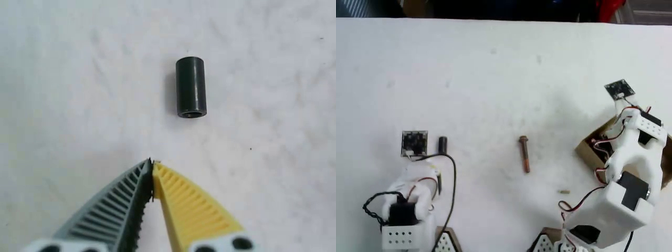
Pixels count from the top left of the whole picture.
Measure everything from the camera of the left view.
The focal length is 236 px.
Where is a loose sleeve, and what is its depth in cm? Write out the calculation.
Pixel: (190, 87)
Edge pixels: (189, 56), (192, 117)
Apparent span = √((192 - 189)² + (117 - 56)²) = 61 px
Actual span ≈ 3.8 cm
Distance from the camera = focal length · actual span / apparent span = 236 · 3.8 / 61 = 14.7 cm
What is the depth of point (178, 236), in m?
0.077
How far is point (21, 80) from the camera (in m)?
0.167
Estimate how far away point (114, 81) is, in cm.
16.4
